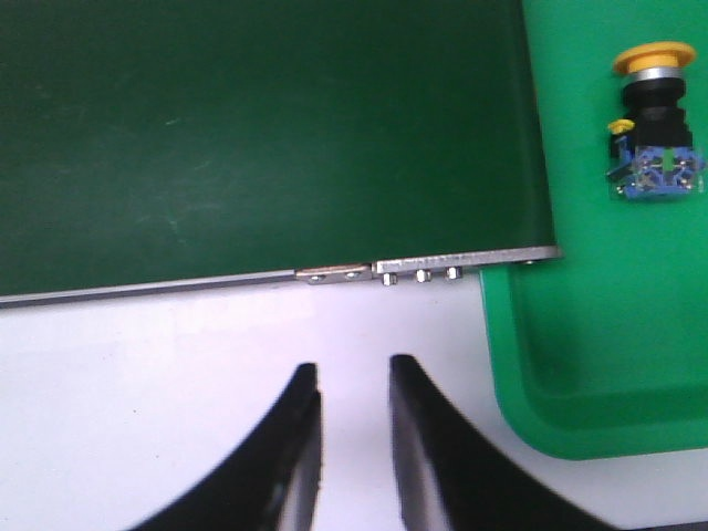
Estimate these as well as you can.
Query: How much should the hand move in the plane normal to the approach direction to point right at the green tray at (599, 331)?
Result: right: 12.7 cm; down: 6.9 cm
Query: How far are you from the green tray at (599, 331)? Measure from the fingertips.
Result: 21.5 cm
